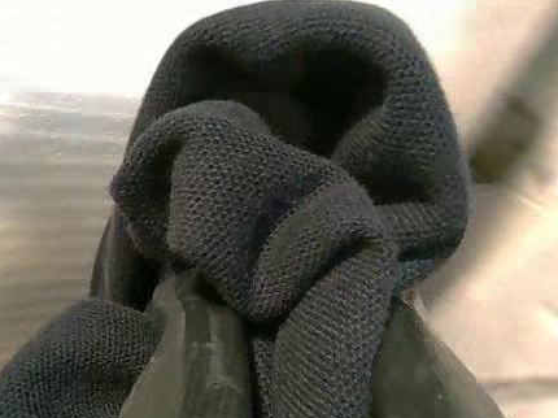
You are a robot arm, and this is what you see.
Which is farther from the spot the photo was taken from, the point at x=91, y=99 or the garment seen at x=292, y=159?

The point at x=91, y=99

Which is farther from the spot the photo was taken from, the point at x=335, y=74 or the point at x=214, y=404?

The point at x=335, y=74

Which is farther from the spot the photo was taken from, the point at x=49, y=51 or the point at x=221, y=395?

The point at x=49, y=51

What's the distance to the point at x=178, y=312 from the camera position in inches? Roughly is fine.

Roughly 3 inches

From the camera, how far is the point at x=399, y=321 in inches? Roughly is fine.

Roughly 3 inches

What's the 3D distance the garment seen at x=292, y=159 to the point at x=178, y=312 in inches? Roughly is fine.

Roughly 1 inch

